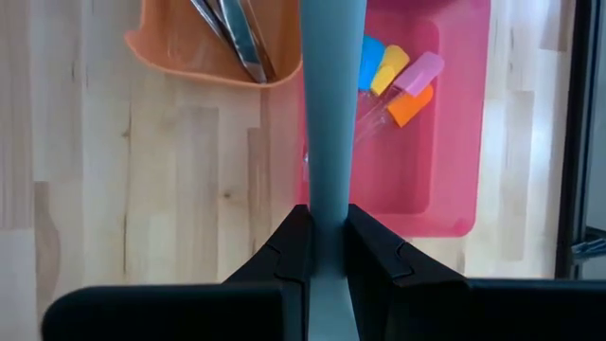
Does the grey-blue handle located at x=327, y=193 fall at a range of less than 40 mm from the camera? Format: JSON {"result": false}
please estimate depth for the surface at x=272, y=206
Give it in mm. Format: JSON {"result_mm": 344}
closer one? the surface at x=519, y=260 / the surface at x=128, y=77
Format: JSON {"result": "surface at x=128, y=77"}
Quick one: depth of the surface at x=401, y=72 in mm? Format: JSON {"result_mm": 359}
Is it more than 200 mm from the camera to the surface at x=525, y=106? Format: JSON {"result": true}
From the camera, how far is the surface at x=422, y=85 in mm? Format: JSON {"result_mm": 343}
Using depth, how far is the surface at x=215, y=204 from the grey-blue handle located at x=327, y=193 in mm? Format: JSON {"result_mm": 265}
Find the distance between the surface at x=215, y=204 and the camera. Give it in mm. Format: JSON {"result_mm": 333}
